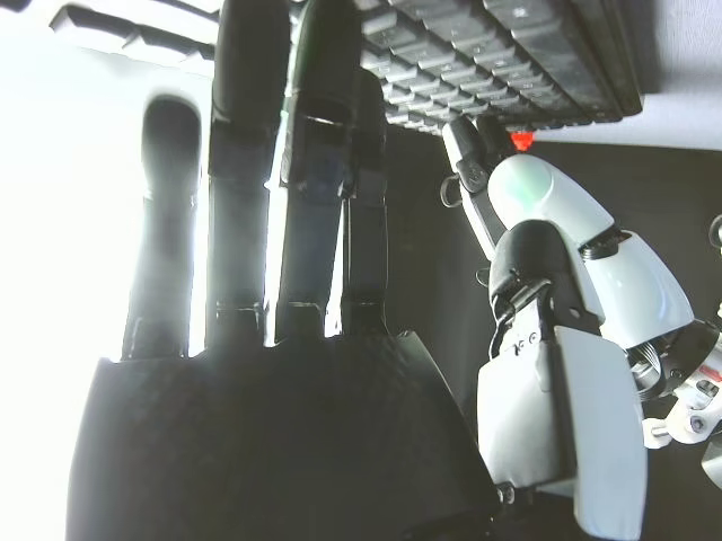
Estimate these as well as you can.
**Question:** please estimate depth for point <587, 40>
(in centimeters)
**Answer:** Close to 11.9 centimeters.

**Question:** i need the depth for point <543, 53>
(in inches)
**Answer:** It's roughly 4.9 inches from the lens.

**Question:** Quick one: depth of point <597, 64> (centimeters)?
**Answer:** Approximately 13.8 centimeters.

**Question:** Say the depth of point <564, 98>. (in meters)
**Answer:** I'd say 0.182 meters.

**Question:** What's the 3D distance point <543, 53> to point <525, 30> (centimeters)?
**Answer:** Around 2.2 centimeters, point to point.

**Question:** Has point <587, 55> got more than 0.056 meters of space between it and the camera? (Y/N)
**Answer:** Y

